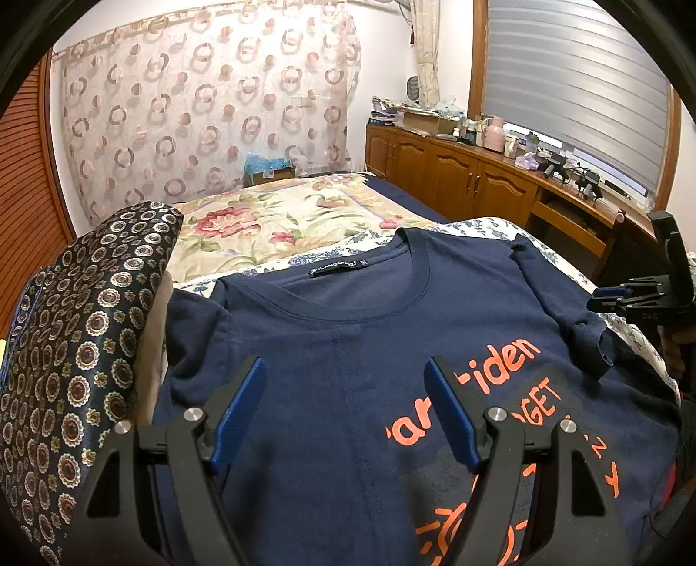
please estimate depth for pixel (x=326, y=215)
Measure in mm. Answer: 987 millimeters
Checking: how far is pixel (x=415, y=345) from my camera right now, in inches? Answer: 7.7 inches
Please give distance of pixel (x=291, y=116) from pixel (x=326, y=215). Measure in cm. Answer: 122.3 centimeters
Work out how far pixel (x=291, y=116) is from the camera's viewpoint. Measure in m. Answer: 1.634 meters
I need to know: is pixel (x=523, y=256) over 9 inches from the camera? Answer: Yes
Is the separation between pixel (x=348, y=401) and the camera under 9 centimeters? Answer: No
